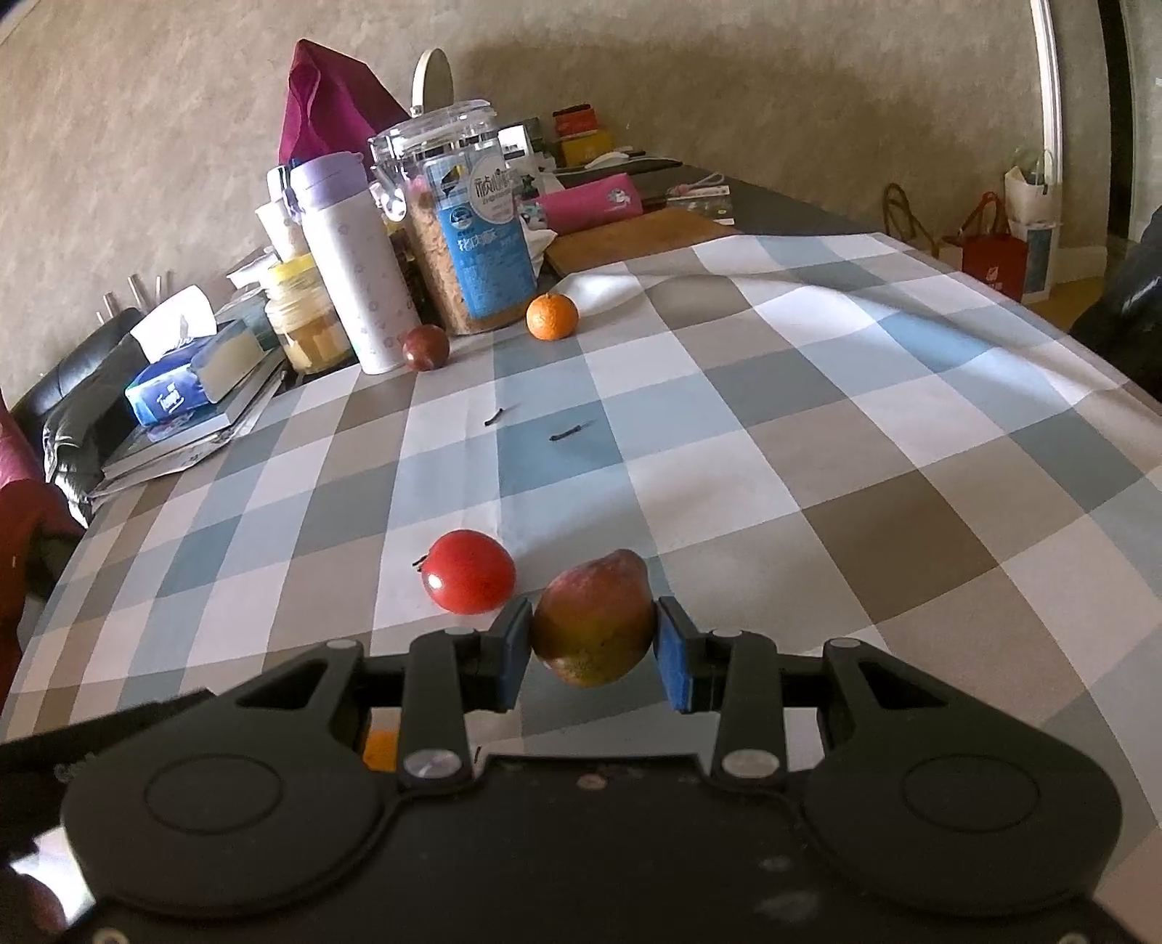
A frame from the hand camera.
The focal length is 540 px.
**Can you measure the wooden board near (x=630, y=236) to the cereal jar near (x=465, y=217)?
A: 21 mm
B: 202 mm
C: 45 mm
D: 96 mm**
B

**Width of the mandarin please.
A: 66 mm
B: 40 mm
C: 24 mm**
B

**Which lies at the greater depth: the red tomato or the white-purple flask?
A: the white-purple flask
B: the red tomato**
A

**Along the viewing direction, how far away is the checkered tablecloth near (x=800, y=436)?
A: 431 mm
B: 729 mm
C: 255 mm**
C

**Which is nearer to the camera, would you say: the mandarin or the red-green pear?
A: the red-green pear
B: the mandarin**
A

